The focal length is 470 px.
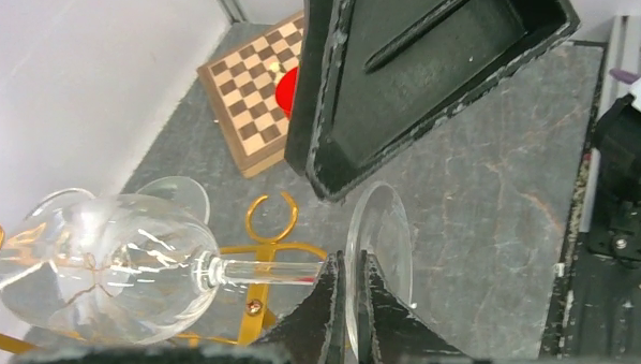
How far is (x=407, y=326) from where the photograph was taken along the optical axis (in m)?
0.09

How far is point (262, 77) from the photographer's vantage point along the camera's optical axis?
2.756 feet

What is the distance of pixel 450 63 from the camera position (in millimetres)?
129

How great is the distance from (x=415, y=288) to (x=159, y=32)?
657mm

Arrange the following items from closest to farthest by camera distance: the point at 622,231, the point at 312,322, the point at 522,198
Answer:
the point at 312,322, the point at 622,231, the point at 522,198

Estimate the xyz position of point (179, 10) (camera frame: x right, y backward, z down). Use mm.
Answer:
(-264, -918, -323)

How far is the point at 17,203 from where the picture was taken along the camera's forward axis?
0.71 meters

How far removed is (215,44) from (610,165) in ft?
2.59

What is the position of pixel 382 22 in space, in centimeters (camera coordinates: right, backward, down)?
(1.7, -12.6, -4.3)

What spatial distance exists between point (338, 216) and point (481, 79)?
0.55m

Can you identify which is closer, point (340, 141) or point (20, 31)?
point (340, 141)

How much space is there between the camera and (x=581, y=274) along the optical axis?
51.1 centimetres

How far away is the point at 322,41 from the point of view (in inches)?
8.42

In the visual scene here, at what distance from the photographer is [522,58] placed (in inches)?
4.74

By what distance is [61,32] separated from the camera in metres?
0.73

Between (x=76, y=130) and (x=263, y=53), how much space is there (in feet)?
1.11

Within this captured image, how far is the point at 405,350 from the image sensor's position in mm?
74

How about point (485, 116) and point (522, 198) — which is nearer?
point (522, 198)

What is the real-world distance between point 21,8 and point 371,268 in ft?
2.46

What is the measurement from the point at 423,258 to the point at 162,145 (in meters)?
0.53

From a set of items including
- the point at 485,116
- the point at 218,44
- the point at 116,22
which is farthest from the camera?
the point at 218,44

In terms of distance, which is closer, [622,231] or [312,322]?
[312,322]

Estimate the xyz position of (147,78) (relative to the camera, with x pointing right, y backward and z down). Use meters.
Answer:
(-0.311, -0.879, -0.185)
